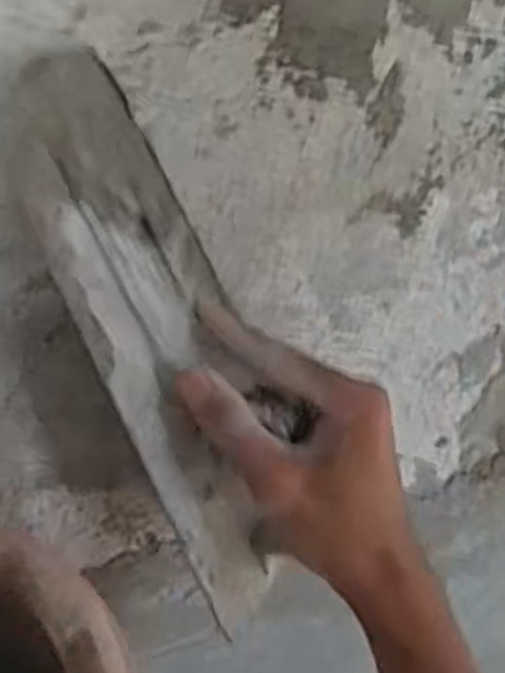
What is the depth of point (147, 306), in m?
0.377
